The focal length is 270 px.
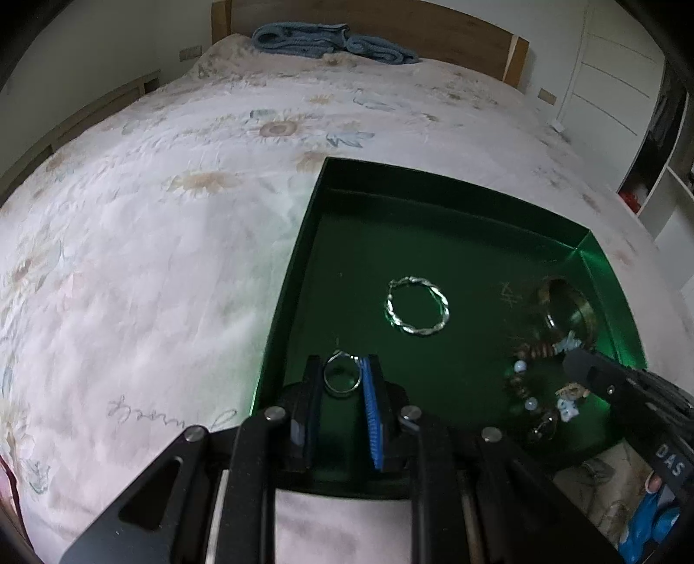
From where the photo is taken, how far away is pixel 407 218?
8.03 inches

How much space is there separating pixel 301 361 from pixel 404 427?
0.070 meters

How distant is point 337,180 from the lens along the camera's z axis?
0.207 metres

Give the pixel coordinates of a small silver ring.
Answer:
(342, 376)

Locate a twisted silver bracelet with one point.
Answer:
[417,307]

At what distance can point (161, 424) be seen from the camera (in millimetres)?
100

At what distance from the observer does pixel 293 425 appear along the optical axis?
7.5 cm

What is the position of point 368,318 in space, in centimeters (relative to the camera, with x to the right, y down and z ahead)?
(1.4, 1.5, 14.9)

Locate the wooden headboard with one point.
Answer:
(454, 35)

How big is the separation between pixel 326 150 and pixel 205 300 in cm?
21.2

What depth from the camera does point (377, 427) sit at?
7.5 cm

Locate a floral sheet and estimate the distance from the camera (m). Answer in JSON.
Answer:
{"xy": [173, 216], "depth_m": 0.186}

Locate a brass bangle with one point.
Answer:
(566,311)

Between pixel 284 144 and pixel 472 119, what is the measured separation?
48.1 centimetres

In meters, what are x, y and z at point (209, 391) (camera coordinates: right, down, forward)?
(-0.067, 0.050, 0.115)

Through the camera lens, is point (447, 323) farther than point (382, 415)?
Yes

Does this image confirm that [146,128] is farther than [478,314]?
Yes

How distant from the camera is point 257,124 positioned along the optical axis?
31.5cm

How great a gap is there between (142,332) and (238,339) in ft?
0.219

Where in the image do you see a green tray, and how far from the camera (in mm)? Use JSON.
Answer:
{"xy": [304, 242], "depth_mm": 149}

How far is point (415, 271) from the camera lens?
6.79 inches

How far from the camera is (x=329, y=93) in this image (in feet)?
1.489

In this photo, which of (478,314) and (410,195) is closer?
(478,314)
